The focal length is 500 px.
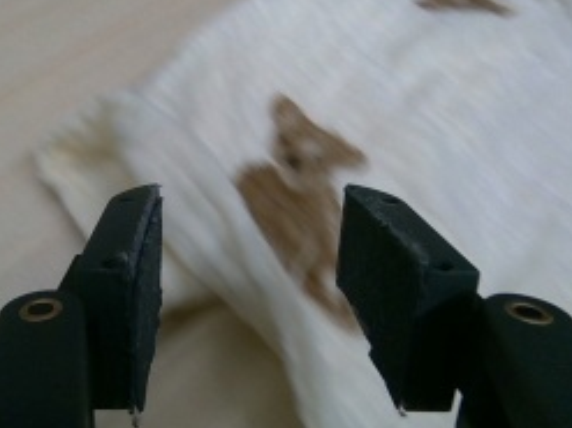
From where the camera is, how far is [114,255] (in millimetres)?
74

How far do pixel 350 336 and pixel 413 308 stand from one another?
0.091 metres

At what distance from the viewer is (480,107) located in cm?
22.1

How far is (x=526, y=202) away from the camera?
0.206m

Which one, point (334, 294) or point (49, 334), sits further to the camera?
point (334, 294)

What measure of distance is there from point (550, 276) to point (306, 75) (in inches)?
4.55

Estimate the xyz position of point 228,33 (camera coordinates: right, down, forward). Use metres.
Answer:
(-0.024, -0.075, 0.205)

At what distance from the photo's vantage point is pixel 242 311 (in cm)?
15.9

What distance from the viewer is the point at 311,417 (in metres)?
0.153

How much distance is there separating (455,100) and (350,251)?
0.465ft

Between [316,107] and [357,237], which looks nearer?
[357,237]

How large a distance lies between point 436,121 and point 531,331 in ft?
0.507

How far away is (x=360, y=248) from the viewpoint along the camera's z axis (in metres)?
0.097

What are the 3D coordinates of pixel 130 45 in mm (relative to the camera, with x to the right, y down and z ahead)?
(-62, -67, 191)

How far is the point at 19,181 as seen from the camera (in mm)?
157

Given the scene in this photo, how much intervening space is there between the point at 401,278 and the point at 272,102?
0.128m

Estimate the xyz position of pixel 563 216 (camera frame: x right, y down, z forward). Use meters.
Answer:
(0.103, 0.001, 0.207)

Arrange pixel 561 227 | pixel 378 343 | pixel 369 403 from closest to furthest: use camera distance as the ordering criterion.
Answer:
pixel 378 343 → pixel 369 403 → pixel 561 227

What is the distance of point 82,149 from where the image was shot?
16.8 centimetres

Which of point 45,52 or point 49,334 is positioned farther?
point 45,52

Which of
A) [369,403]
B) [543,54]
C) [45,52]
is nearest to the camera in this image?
[369,403]

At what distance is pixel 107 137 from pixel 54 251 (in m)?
0.045

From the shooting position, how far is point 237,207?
0.167 meters
